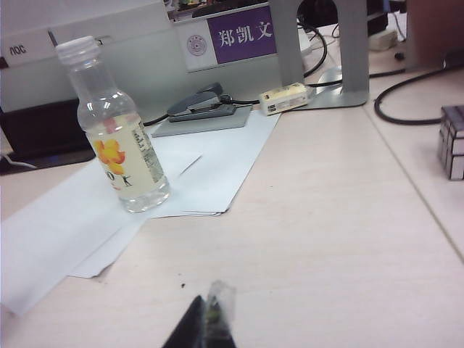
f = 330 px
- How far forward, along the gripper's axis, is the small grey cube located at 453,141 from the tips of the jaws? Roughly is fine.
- Depth-wise, along the approach, the small grey cube located at 453,141 lies in front of the fingers by 224 mm.
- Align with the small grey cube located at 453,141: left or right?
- With respect to the fingers, the small grey cube located at 453,141 is located on the right.
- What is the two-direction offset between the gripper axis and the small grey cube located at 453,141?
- The alignment correction needed for the small grey cube located at 453,141 in the gripper's frame is 209 mm right and 56 mm down.
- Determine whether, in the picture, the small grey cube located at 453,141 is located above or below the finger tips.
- In the picture, the small grey cube located at 453,141 is above the finger tips.
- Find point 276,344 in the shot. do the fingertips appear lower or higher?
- In the shot, the fingertips appear higher than point 276,344.
